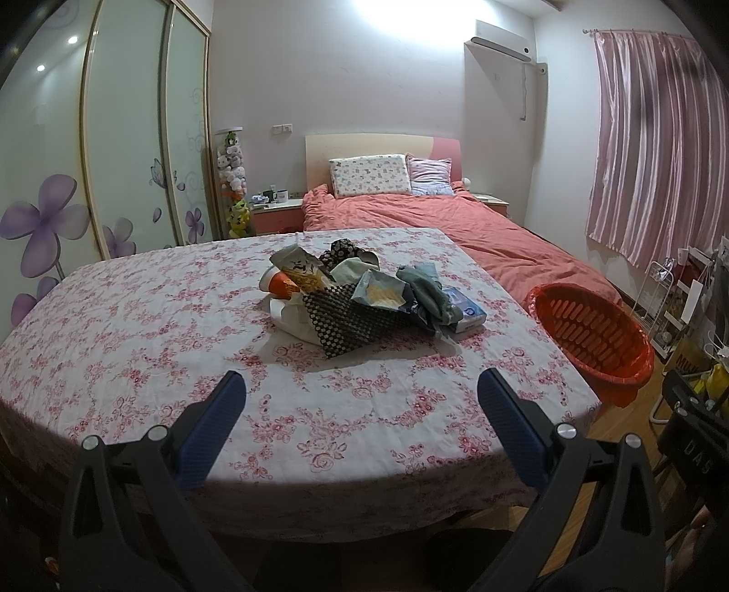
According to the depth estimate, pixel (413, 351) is 31 centimetres from the camera.
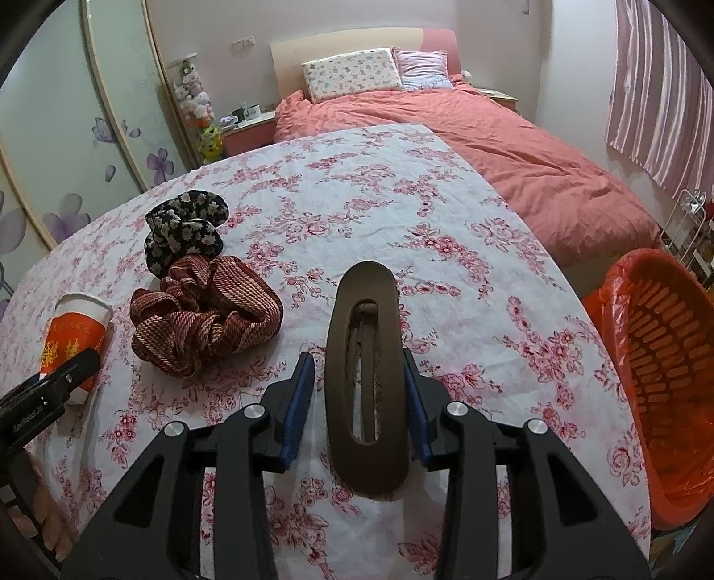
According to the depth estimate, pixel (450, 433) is 7 centimetres from the camera.
